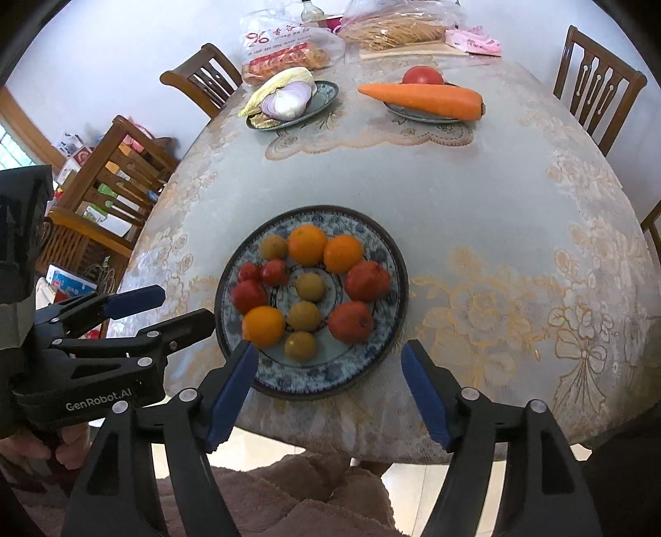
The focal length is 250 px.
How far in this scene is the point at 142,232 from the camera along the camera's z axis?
0.378 metres

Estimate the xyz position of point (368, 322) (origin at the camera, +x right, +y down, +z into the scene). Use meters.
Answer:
(0.026, 0.032, 0.176)

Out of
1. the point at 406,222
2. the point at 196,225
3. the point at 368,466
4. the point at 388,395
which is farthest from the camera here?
the point at 368,466

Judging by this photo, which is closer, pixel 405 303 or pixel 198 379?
pixel 405 303

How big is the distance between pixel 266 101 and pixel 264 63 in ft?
0.955

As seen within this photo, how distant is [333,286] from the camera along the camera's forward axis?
21.9cm

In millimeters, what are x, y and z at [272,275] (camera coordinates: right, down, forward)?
(-52, -1, 221)

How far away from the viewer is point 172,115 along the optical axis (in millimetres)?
1182

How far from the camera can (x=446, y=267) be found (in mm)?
204

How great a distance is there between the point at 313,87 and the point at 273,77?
8.0cm

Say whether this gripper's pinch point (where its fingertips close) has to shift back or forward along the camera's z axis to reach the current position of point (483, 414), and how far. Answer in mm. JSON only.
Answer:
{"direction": "back", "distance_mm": 66}

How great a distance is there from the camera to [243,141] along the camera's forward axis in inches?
15.39

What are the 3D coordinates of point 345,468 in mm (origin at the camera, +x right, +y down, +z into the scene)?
(41, 539, 568)

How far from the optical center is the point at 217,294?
23.2cm

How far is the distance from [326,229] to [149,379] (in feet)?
0.650

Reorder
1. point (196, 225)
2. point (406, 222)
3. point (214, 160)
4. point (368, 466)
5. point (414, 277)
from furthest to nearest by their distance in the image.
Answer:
point (368, 466)
point (214, 160)
point (196, 225)
point (406, 222)
point (414, 277)

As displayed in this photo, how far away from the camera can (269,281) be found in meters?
0.223

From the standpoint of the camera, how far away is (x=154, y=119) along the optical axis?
46.18 inches

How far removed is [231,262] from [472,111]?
32.7 cm

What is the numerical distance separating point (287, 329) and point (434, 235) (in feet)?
0.515

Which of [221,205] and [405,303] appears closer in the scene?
[405,303]

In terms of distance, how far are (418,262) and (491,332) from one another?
0.290ft

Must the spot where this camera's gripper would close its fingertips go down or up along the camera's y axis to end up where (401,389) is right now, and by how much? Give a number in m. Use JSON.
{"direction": "down", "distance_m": 0.049}

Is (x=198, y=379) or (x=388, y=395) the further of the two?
(x=198, y=379)

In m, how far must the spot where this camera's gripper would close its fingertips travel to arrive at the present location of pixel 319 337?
0.076

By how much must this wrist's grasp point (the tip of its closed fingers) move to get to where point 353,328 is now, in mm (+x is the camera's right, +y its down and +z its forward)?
(14, -1, 43)

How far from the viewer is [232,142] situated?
0.403 metres
